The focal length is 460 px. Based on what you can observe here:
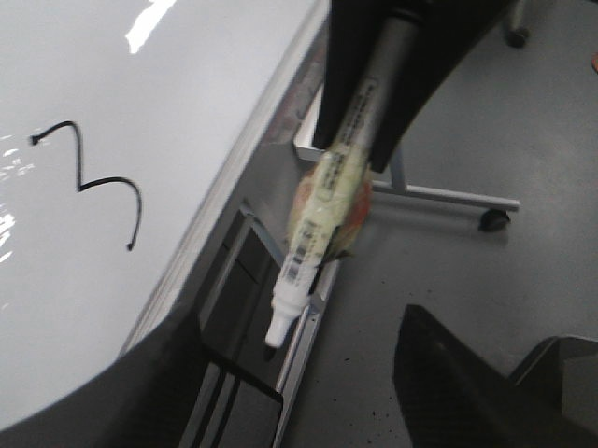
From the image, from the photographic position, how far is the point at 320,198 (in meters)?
0.162

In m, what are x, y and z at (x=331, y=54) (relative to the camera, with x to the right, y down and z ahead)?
(0.010, -0.049, 0.149)

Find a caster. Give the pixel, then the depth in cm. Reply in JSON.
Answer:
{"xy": [492, 219], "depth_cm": 114.5}

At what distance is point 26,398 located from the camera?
269 millimetres

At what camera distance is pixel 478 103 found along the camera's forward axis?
4.592 feet

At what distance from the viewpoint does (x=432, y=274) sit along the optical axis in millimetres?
1146

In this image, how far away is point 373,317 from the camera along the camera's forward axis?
111.9cm

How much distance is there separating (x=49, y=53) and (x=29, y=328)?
0.575 ft

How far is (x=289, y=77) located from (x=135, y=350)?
1.226 feet

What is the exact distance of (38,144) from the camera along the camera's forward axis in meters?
0.295

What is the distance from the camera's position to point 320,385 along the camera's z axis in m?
1.061

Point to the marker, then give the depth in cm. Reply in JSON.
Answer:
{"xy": [322, 215], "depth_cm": 16.3}

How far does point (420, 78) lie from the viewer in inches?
5.69

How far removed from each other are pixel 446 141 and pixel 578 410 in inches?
32.13

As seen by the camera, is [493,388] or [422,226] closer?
[493,388]

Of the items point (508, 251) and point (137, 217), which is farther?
point (508, 251)

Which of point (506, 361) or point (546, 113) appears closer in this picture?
point (506, 361)

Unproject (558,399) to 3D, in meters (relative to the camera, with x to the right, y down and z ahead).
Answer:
(0.447, 0.336, 0.803)

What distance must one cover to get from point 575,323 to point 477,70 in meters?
0.826
